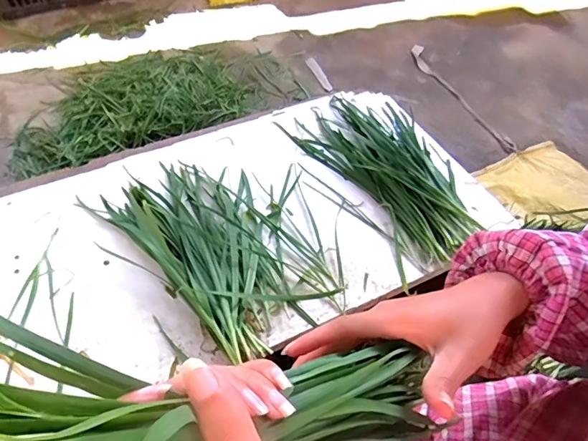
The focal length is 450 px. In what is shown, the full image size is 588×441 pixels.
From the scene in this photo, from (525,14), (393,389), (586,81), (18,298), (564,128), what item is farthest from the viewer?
(525,14)

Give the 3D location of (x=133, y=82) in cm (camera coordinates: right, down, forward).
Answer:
(-42.6, -36.5, 118.1)

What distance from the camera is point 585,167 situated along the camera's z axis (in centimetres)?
110.0

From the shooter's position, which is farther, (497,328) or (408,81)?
(408,81)

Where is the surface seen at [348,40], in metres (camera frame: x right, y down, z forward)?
(0.167, -0.558, 1.382)

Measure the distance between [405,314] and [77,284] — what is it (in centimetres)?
43.9

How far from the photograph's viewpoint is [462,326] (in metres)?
0.261

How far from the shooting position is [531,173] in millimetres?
1049

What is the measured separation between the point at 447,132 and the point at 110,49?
985mm

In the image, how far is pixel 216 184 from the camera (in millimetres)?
652

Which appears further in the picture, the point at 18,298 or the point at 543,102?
the point at 543,102

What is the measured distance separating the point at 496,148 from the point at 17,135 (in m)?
1.178

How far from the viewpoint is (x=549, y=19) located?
1503 mm

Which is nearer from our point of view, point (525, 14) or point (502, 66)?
point (502, 66)

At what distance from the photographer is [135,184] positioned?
64.7 cm

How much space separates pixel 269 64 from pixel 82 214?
2.769ft

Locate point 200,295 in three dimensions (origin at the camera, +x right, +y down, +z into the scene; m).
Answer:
(-0.106, 0.085, 0.508)

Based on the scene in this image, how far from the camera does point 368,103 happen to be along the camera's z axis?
2.551 ft

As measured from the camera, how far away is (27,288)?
0.544 metres

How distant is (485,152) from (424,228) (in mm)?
620

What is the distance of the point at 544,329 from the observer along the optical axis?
262 millimetres

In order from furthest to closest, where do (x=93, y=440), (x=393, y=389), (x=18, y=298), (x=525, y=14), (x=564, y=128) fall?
(x=525, y=14) > (x=564, y=128) > (x=18, y=298) > (x=393, y=389) > (x=93, y=440)

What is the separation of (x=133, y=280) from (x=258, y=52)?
3.184ft
